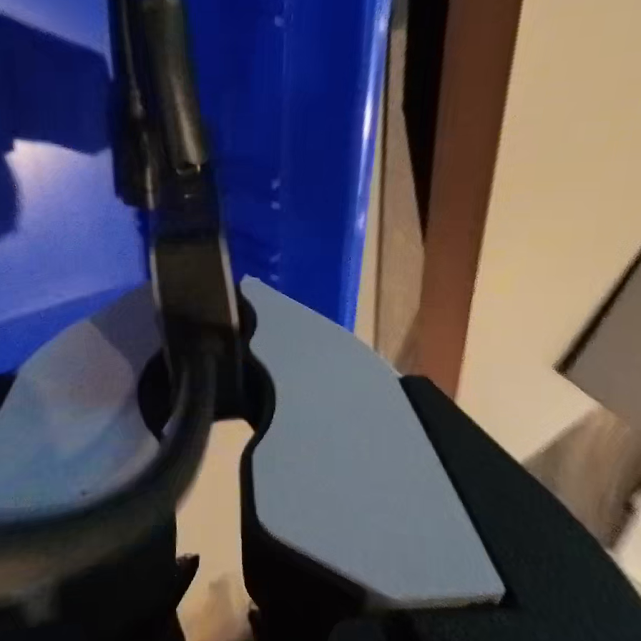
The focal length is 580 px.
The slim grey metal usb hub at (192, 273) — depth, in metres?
0.088
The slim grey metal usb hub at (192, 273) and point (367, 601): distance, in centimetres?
5.1
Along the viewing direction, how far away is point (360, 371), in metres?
0.098
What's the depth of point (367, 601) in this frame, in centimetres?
6.4
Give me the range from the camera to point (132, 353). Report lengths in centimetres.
9.4
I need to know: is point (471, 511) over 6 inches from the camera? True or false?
False.
